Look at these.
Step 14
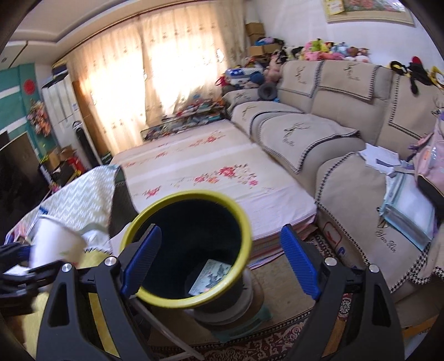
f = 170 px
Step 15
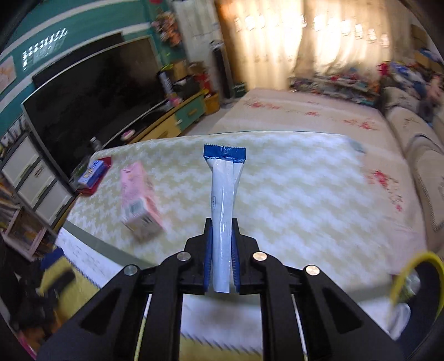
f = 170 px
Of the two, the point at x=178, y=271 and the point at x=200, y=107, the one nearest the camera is the point at x=178, y=271.
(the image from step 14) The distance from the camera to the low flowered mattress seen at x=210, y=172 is 1.3 metres.
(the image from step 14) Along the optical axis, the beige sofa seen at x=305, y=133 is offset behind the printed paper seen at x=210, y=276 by 0.5 metres.
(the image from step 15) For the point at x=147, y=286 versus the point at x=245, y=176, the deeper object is the point at x=245, y=176.
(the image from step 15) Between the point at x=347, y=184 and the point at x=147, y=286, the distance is 0.3 metres.
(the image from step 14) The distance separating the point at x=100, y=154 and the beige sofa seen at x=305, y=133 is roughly 2.8 metres.
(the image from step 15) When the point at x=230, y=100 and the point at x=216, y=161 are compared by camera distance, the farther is the point at x=230, y=100.
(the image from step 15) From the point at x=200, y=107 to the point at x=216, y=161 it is 2.0 metres.
